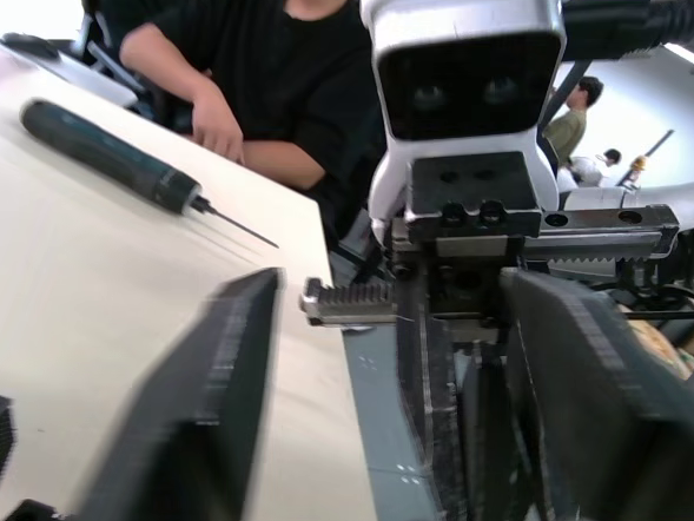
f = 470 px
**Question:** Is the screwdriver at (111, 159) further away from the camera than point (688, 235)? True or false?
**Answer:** True

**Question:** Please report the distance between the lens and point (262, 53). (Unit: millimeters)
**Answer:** The depth is 974 millimeters.

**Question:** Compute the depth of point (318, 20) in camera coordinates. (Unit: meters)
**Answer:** Point (318, 20) sits about 0.937 meters away.

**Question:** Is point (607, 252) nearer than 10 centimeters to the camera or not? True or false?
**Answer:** False

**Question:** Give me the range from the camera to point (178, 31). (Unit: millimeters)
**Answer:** Point (178, 31) sits about 988 millimeters away.

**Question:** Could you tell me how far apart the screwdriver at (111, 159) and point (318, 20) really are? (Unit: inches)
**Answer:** That's roughly 25.3 inches.

